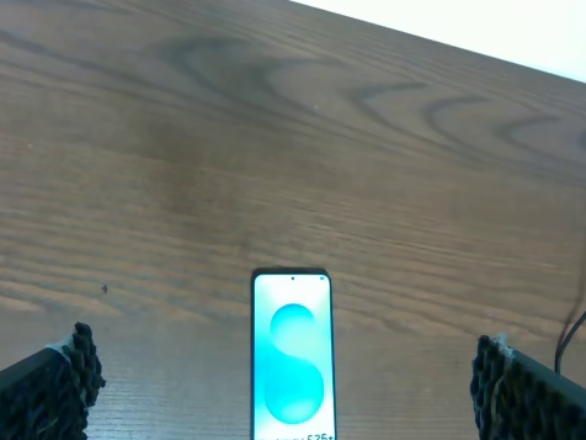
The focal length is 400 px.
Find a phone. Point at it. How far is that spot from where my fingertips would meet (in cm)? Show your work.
Where the fingertips would meet: at (286, 364), depth ≈ 9.5 cm
Phone: at (293, 369), depth ≈ 35.0 cm
Ahead = object depth - fingertip depth = 35.0 - 9.5 = 25.5 cm
Right of the fingertips ≈ 0.4 cm
Down from the fingertips ≈ 9.5 cm
Distance = sqrt(ahead^2 + right^2 + down^2) = sqrt(25.5^2 + 0.4^2 + 9.5^2) = 27.2 cm
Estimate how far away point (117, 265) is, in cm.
33.7
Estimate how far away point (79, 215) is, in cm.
33.8
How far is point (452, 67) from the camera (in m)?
0.490
